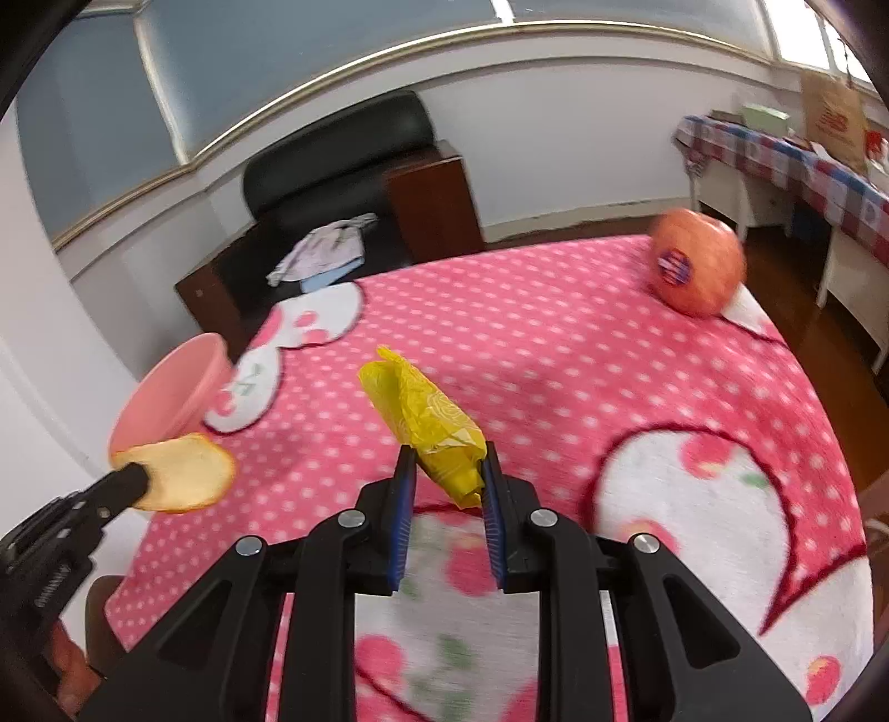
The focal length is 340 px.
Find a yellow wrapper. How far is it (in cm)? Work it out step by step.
Position in the image: (424, 420)
Edges: (410, 445), (453, 403)
Apparent size = √((453 − 410)² + (445 − 403)²) = 60 px
Physical size ≈ 2.3 cm
Depth = focal length × physical size / apparent size = 340 × 2.3 / 60 = 13.0 cm
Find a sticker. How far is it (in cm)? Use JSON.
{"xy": [674, 266], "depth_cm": 18.9}
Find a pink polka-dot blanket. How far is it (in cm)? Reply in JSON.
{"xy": [637, 415], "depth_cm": 17.2}
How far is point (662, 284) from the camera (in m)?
0.208
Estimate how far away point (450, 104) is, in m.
1.104
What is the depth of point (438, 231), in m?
0.756
